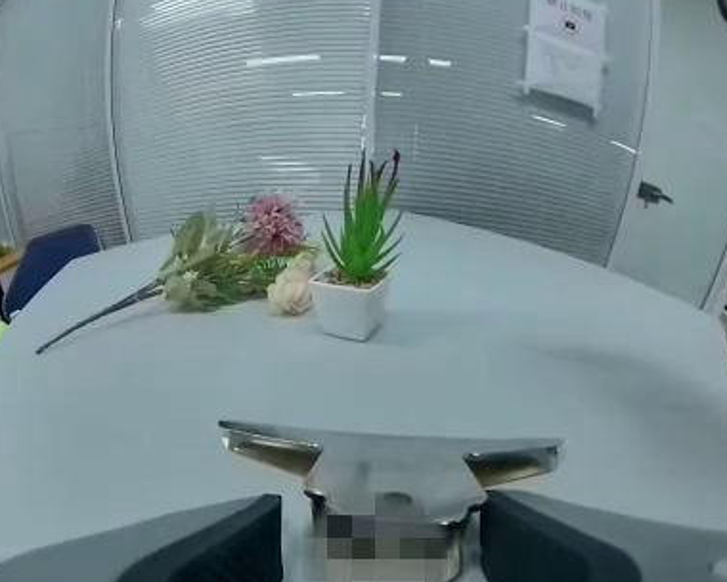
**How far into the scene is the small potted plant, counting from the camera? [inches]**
The small potted plant sits 8.8 inches from the camera.

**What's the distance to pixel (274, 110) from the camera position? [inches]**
Pixel (274, 110) lies at roughly 39.2 inches from the camera.

